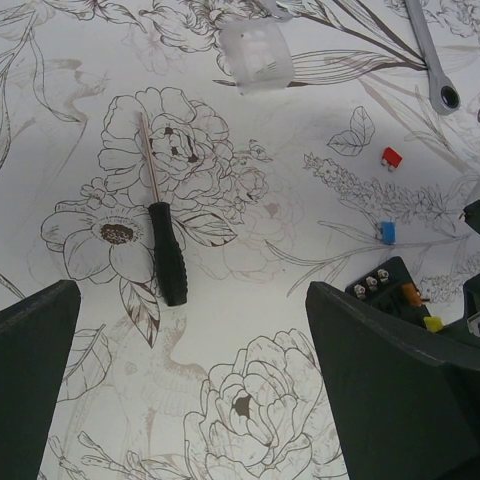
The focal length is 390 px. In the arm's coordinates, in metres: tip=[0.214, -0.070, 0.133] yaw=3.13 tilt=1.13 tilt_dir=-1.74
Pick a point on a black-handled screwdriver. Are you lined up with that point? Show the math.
Black-handled screwdriver: at (168, 255)
Spot straight below the gripper: (126, 307)
Error right in the image ≈ 0.026 m
Error up in the image ≈ 0.035 m
Image right, in the arm's axes = (cos(yaw), sin(yaw)) = (cos(3.13), sin(3.13)) = (-1.000, 0.012)
Image up, in the arm's axes = (-sin(yaw), cos(yaw)) = (-0.012, -1.000)
Move = error right · image right + error up · image up = 0.026 · (-1.000, 0.012) + 0.035 · (-0.012, -1.000) = (-0.026, -0.035) m
Target = tip + move = (0.214, -0.070) + (-0.026, -0.035) = (0.188, -0.105) m
Length of the move = √((-0.026)² + (-0.035)²) = 0.044 m
Lined up (within 0.02 m)? 0.044 ≥ 0.02, so no
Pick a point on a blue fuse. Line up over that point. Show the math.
Blue fuse: at (388, 227)
Spot straight below the gripper: (126, 307)
Error right in the image ≈ 0.235 m
Error up in the image ≈ 0.077 m
Image right, in the arm's axes = (cos(yaw), sin(yaw)) = (cos(3.13), sin(3.13)) = (-1.000, 0.012)
Image up, in the arm's axes = (-sin(yaw), cos(yaw)) = (-0.012, -1.000)
Move = error right · image right + error up · image up = 0.235 · (-1.000, 0.012) + 0.077 · (-0.012, -1.000) = (-0.236, -0.074) m
Target = tip + move = (0.214, -0.070) + (-0.236, -0.074) = (-0.022, -0.144) m
Length of the move = √((-0.236)² + (-0.074)²) = 0.247 m
Lined up to begin with (within 0.02 m)? 0.247 ≥ 0.02, so no
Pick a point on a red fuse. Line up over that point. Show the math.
Red fuse: at (392, 159)
Spot straight below the gripper: (126, 307)
Error right in the image ≈ 0.248 m
Error up in the image ≈ 0.146 m
Image right, in the arm's axes = (cos(yaw), sin(yaw)) = (cos(3.13), sin(3.13)) = (-1.000, 0.012)
Image up, in the arm's axes = (-sin(yaw), cos(yaw)) = (-0.012, -1.000)
Move = error right · image right + error up · image up = 0.248 · (-1.000, 0.012) + 0.146 · (-0.012, -1.000) = (-0.250, -0.143) m
Target = tip + move = (0.214, -0.070) + (-0.250, -0.143) = (-0.036, -0.213) m
Length of the move = √((-0.250)² + (-0.143)²) = 0.288 m
Lined up to begin with (within 0.02 m)? 0.288 ≥ 0.02, so no
